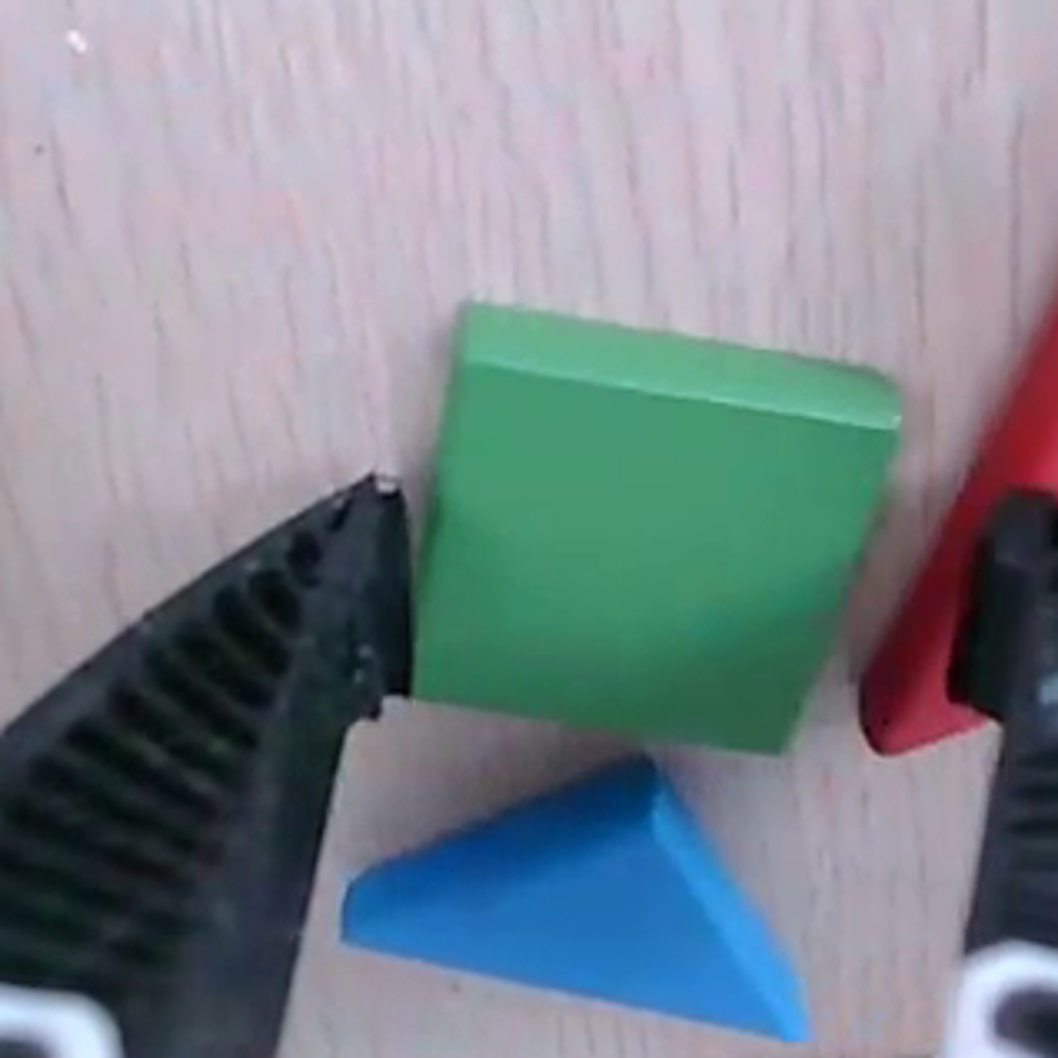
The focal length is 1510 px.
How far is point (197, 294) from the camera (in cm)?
12.3
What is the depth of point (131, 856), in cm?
9.1
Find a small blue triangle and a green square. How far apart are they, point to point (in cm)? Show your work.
Small blue triangle: pixel (593, 889), depth: about 14.0 cm
Green square: pixel (653, 497), depth: about 12.3 cm
Offset in the image plane: about 3.8 cm
Depth offset = 14.0 - 12.3 = 1.7 cm
Straight-line distance = sqrt(offset in the image plane^2 + depth offset^2) = sqrt(3.8^2 + 1.7^2) = 4.2 cm
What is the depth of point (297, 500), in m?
0.132
